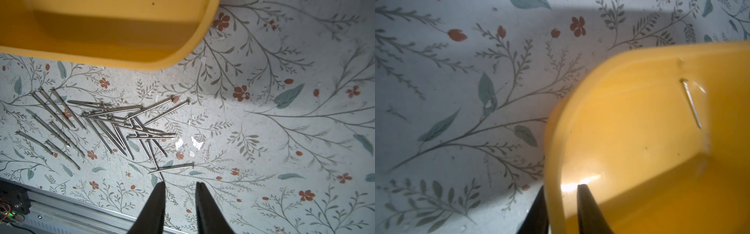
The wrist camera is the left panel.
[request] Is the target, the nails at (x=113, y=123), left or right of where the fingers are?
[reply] left
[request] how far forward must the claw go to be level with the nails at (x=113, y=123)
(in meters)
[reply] 0.107m
